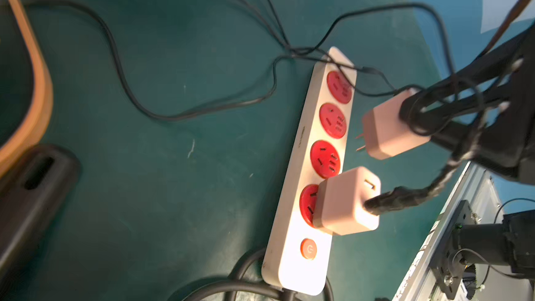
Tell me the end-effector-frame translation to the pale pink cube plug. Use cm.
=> 8.0 right, then 4.8 up, then 10.5 forward
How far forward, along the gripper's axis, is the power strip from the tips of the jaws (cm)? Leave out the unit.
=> 4.9
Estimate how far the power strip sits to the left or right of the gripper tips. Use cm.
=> 0.4 right
